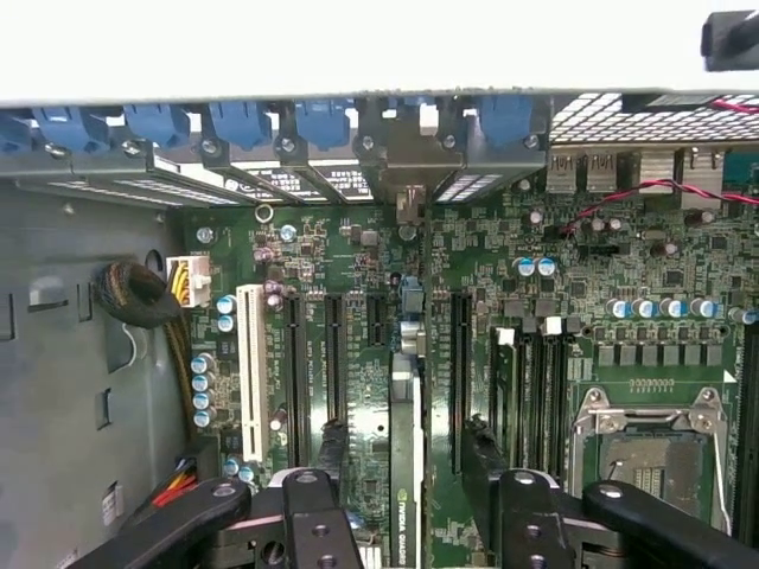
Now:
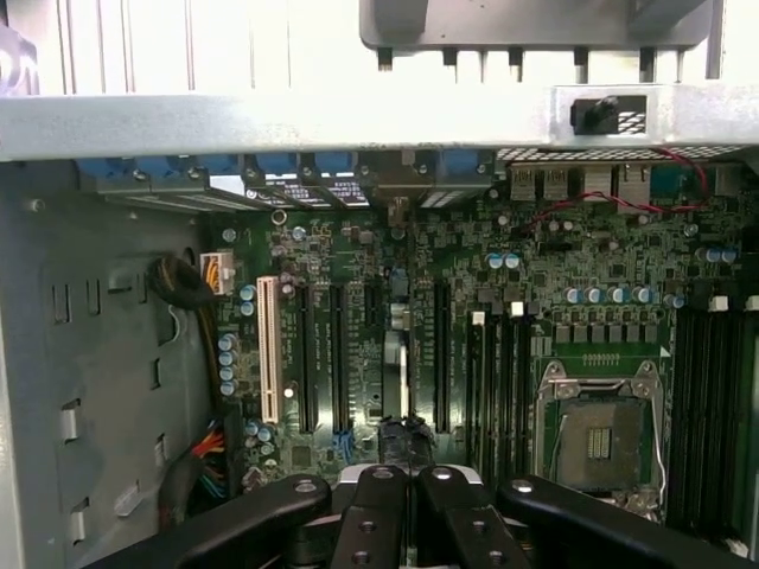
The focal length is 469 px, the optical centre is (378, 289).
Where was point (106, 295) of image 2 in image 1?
[25, 314]
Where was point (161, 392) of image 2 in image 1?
[113, 431]
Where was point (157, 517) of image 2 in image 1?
out of view
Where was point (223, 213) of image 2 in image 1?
[197, 209]
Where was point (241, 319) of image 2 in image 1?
[218, 336]
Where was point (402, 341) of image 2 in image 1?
[415, 368]
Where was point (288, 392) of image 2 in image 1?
[275, 424]
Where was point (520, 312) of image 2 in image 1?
[557, 329]
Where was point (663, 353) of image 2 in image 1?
[727, 379]
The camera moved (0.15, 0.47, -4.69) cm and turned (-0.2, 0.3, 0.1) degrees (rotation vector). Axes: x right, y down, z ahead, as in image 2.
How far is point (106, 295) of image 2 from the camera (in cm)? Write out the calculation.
Match in image 1: (25, 314)
Lens distortion: small
Without the rotation = (25, 314) rotated by (0.2, -0.3, -0.1) degrees = (21, 313)
Disparity in x = 21 - 106 = -85 px
Pixels from centre = 21 - 378 = -357 px
Depth = (focal length * move right - pixels from centre * move ahead) / disparity = (469 * 0.15 - (-357) * (-4.69)) / (-85) = (70.35 - 1674.33) / (-85) = -1603.98 / (-85) = 18.9 cm
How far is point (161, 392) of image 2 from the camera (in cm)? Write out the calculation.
Match in image 1: (113, 431)
Lens distortion: small
Without the rotation = (113, 431) rotated by (0.2, -0.3, -0.1) degrees = (110, 430)
Disparity in x = 110 - 161 = -51 px
Pixels from centre = 110 - 378 = -268 px
Depth = (focal length * move right - pixels from centre * move ahead) / disparity = (469 * 0.15 - (-268) * (-4.69)) / (-51) = (70.35 - 1256.92) / (-51) = -1186.57 / (-51) = 23.3 cm
